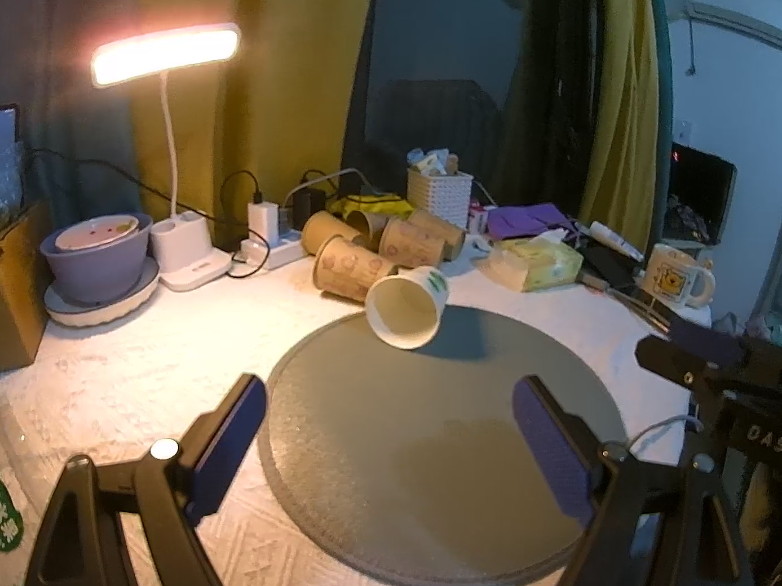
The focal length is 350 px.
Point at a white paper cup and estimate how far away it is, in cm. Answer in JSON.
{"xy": [403, 306], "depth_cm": 33.0}
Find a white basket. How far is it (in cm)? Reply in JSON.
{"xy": [443, 196], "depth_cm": 60.2}
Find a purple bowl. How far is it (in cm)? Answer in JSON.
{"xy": [93, 275], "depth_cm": 28.4}
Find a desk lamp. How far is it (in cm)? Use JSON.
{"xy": [186, 255], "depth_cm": 41.8}
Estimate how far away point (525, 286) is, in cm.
45.2
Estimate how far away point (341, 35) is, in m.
0.424
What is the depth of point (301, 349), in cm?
31.7
